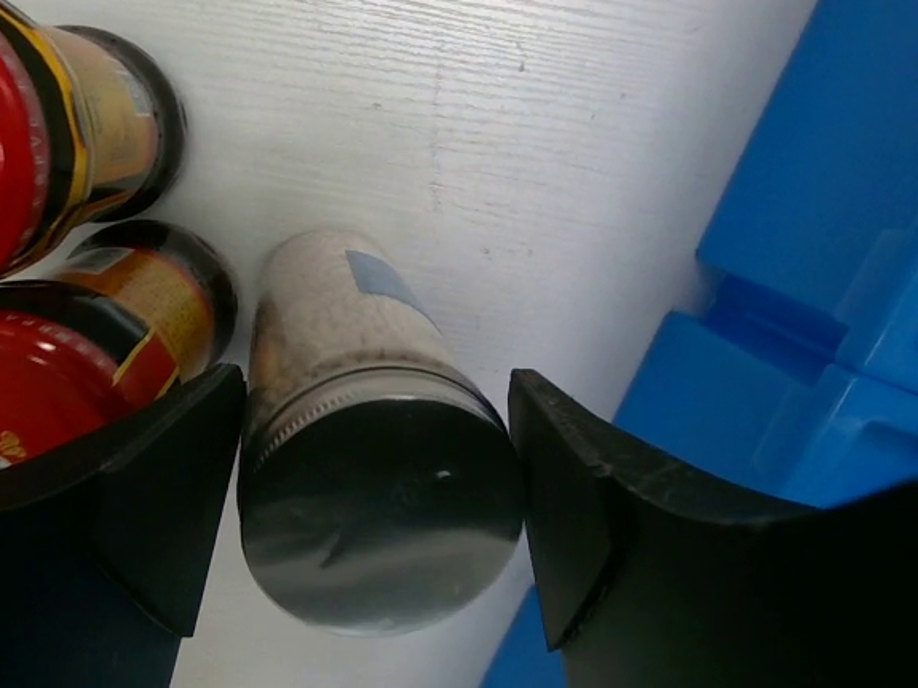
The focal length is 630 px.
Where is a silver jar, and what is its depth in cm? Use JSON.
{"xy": [383, 495], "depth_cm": 11.8}
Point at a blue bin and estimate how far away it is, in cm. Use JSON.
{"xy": [813, 232], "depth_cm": 20.7}
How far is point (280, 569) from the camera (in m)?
0.122
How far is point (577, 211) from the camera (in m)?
0.261
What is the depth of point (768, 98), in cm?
25.4
